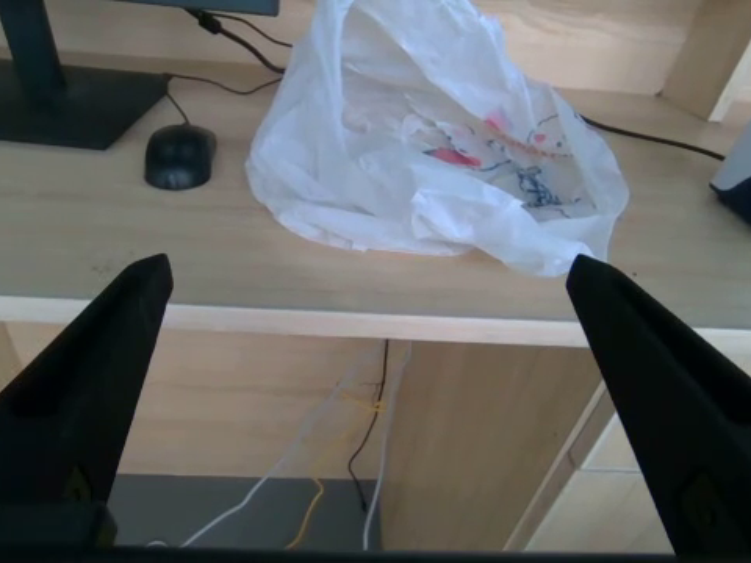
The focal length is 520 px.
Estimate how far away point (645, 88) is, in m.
0.704
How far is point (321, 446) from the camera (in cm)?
109.7
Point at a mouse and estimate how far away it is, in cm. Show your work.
Location: (180, 152)
Opposite edges: (145, 151), (211, 163)
Apparent span = √((211 - 145)² + (163 - 151)²) = 67 px
Real span ≈ 5.0 cm
Distance from the camera = focal length · real span / apparent span = 520 · 5.0 / 67 = 38.8 cm
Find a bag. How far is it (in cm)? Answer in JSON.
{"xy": [437, 133], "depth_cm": 50.4}
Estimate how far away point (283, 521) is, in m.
1.116
